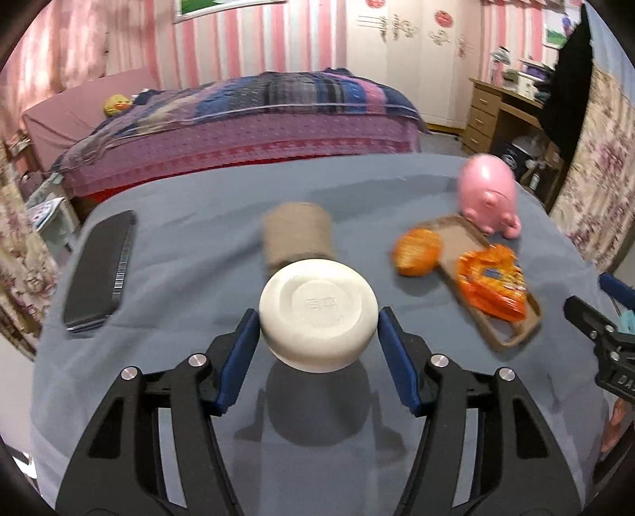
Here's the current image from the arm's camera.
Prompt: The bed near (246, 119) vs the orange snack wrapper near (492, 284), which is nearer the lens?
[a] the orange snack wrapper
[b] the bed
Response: a

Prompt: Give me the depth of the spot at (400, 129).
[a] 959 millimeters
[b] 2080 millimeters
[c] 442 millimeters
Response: a

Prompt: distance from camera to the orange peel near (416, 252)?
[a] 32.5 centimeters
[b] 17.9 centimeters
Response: b

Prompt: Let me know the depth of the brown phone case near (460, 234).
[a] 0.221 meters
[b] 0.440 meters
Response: a

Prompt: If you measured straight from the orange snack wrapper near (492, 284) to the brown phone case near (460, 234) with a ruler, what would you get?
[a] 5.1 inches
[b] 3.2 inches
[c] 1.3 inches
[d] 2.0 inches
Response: b

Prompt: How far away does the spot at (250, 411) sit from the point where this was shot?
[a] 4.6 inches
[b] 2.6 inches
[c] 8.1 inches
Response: a

